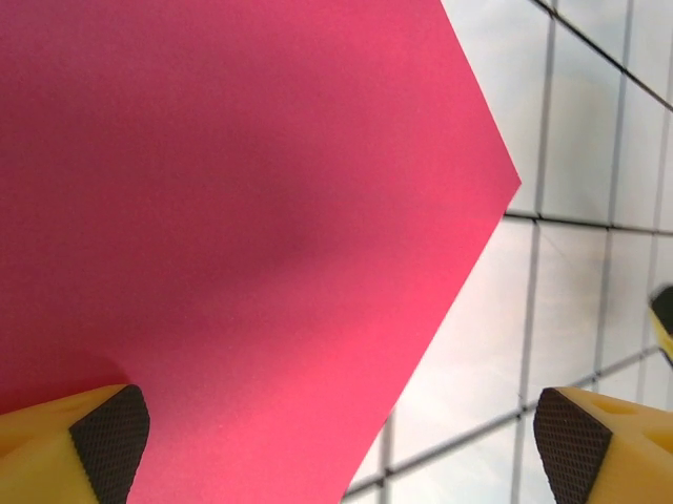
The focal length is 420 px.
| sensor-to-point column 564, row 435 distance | 8cm |
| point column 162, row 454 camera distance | 10cm |
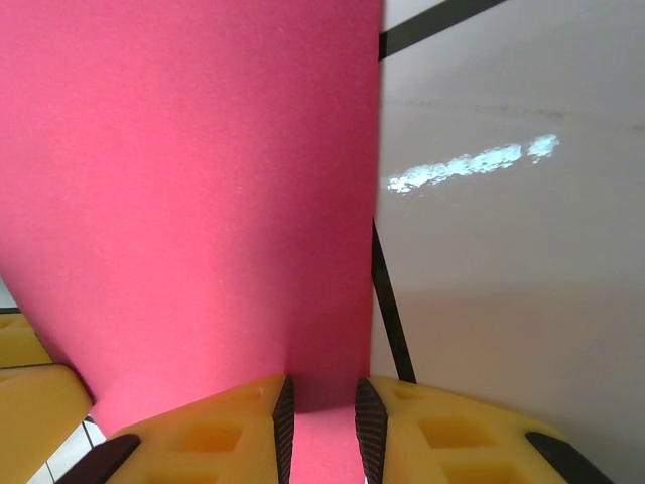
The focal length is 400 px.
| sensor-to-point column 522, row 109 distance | 6cm |
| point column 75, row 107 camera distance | 10cm |
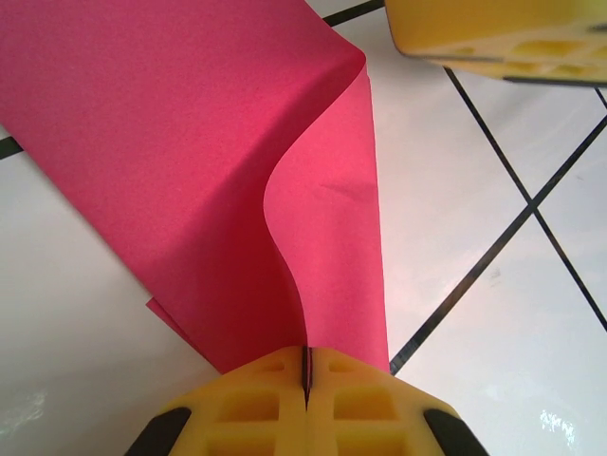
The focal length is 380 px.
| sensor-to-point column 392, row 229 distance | 12cm |
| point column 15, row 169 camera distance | 8cm |
